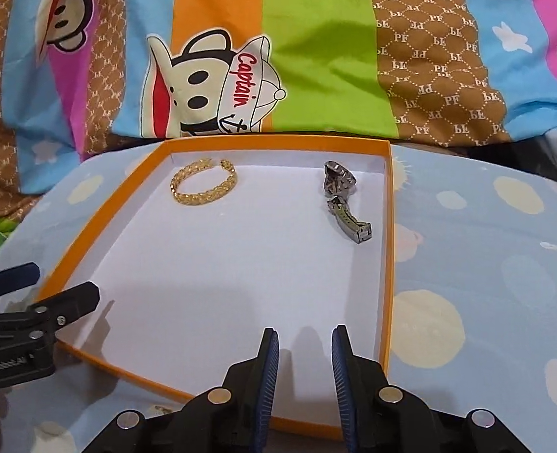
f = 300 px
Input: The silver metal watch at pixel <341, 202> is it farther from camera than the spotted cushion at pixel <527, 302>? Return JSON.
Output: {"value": true}
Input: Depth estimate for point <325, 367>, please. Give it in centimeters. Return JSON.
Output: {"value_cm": 12.9}
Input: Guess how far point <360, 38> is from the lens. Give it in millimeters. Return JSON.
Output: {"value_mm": 322}
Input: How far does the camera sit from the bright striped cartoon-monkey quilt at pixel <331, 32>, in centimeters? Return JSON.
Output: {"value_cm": 32.5}
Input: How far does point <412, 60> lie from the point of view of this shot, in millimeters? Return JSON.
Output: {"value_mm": 317}
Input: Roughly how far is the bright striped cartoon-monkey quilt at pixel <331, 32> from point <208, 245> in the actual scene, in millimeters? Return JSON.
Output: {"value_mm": 308}
